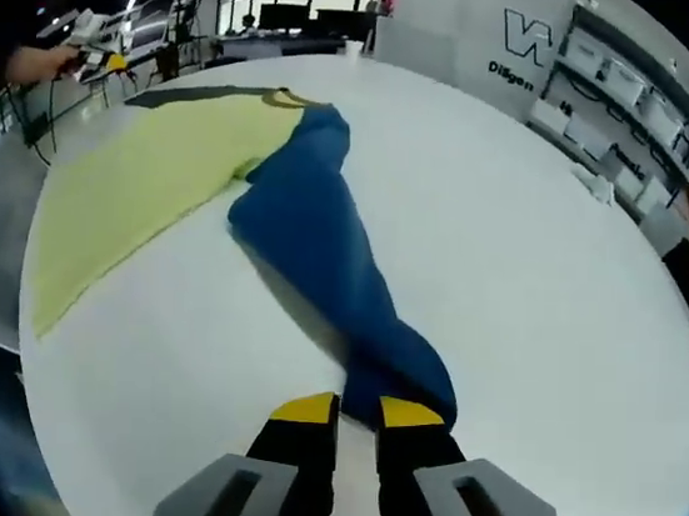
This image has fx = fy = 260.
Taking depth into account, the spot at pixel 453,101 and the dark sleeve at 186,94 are 64.0 centimeters apart.
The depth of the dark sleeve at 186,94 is 40.4 centimeters.
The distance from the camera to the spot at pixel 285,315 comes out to 14.3 centimeters.
